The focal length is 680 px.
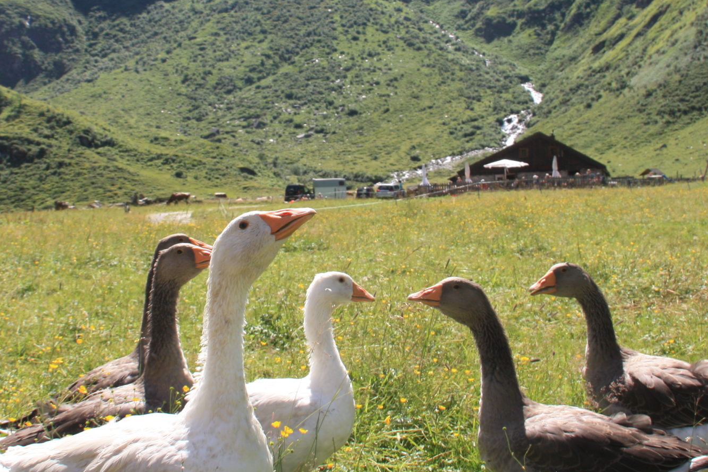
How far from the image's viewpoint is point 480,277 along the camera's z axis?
40.1ft

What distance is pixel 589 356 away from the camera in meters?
5.93

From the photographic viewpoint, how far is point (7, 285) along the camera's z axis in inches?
481

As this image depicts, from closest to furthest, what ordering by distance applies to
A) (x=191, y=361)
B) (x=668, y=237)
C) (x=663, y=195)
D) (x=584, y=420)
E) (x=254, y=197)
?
(x=584, y=420)
(x=191, y=361)
(x=668, y=237)
(x=663, y=195)
(x=254, y=197)

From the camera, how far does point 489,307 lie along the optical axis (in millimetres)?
5036

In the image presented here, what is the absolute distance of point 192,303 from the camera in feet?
34.2

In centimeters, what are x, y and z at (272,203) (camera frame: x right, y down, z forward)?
(-471, -189, 3826)

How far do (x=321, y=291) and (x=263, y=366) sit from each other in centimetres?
207

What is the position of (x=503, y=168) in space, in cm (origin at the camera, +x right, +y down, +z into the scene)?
(1181, -553, 5547)

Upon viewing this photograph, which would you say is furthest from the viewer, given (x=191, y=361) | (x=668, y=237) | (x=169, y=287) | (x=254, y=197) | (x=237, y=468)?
(x=254, y=197)

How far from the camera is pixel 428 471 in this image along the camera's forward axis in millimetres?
5068

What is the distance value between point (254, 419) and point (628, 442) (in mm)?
2436

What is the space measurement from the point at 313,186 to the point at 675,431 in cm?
6547

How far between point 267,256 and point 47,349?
5397 mm

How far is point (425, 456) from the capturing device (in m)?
5.38

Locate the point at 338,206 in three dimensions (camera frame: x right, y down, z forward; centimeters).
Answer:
(-88, -157, 3450)

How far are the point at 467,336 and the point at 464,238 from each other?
8.94 meters

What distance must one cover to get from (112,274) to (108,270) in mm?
658

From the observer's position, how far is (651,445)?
455 centimetres

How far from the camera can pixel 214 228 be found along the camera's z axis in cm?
2053

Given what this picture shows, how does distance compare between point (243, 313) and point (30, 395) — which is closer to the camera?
point (243, 313)

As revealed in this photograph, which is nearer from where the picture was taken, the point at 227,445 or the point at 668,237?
the point at 227,445

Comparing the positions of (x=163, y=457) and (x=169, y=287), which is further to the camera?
(x=169, y=287)
